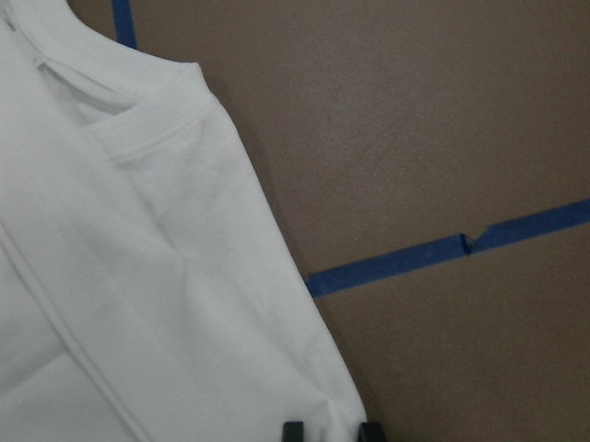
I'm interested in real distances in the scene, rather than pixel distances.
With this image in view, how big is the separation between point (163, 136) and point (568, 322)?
189 millimetres

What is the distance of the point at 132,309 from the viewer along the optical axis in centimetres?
17.1

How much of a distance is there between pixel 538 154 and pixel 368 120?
7.9 centimetres

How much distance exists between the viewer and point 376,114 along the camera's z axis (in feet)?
0.675

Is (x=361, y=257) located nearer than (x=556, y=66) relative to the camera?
Yes

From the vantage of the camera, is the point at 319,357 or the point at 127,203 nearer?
the point at 319,357

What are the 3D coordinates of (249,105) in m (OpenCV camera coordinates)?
(-0.023, -0.056, 0.210)

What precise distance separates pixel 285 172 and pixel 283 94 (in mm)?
44

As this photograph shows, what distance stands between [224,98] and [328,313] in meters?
0.117

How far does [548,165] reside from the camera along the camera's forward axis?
7.59 inches

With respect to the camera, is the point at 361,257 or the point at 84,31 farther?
the point at 84,31

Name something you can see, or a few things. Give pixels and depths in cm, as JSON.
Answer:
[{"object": "fabric", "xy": [137, 276], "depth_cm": 17.5}]

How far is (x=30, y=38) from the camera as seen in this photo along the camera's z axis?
22.1 centimetres

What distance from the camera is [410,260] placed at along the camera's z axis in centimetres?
18.0

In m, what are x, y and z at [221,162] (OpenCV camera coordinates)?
(-0.034, -0.026, 0.193)

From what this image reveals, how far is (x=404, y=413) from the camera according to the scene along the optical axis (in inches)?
6.34

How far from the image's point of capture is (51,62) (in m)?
0.214

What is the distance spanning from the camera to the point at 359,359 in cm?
16.8
